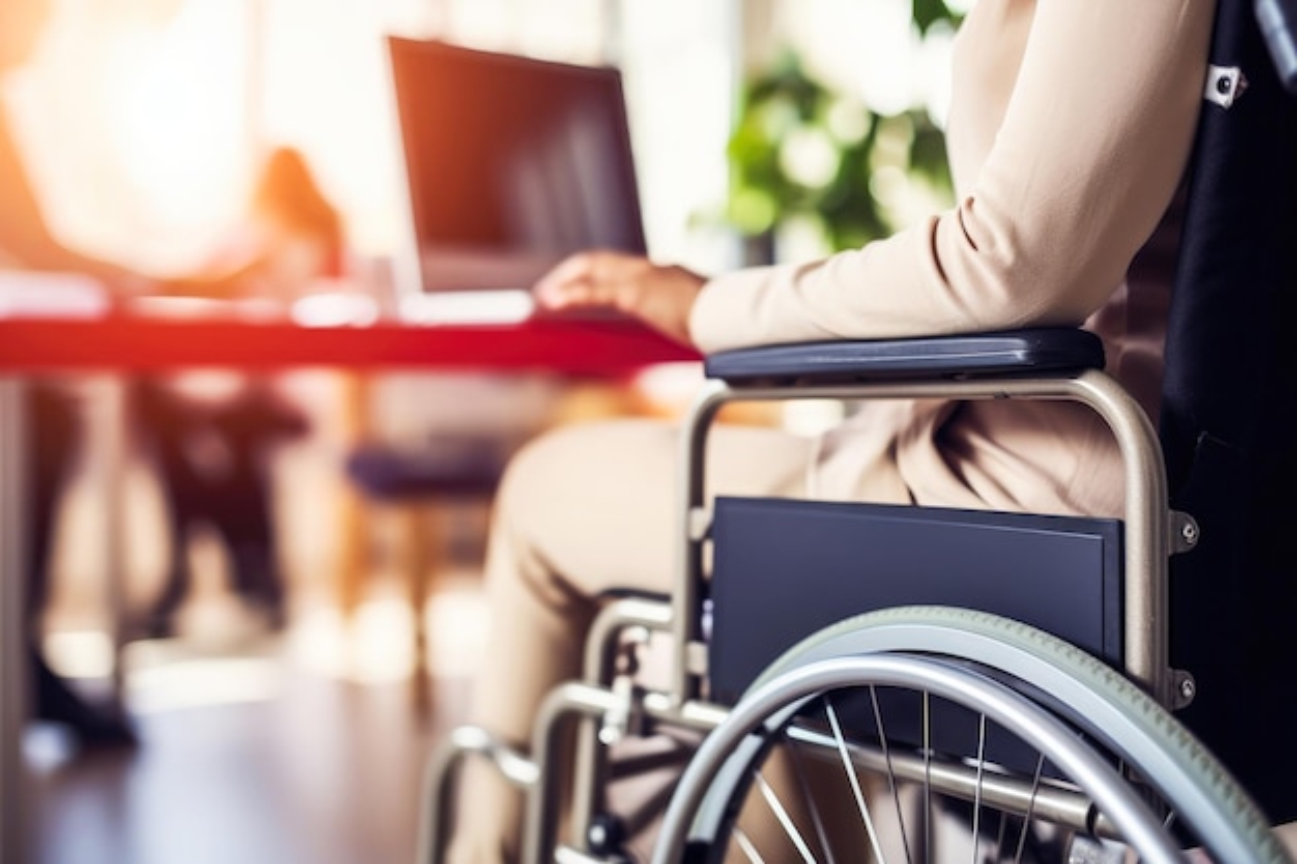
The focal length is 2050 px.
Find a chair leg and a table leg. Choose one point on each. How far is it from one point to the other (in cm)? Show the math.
Chair leg: at (419, 587), depth: about 403.3 cm
Table leg: at (112, 504), depth: about 397.6 cm
Offset across the image: about 61.1 cm
Depth offset = 403.3 - 397.6 = 5.7 cm
Total distance = sqrt(offset across the image^2 + depth offset^2) = sqrt(61.1^2 + 5.7^2) = 61.4 cm
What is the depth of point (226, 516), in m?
5.253
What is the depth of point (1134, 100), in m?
1.920
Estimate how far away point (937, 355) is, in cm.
197.5
